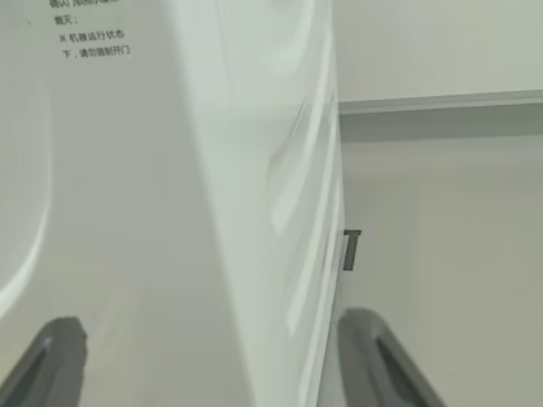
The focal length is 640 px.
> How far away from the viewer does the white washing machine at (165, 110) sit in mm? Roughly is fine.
257
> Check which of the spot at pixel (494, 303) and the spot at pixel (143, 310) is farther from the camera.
spot at pixel (494, 303)
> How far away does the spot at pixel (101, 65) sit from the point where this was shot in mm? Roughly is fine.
250
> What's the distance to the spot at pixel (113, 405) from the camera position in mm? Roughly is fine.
389
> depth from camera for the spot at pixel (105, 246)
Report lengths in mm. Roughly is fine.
308
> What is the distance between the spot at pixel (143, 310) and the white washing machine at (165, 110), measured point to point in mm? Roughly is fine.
121
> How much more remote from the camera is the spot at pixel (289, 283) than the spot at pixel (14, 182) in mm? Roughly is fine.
127
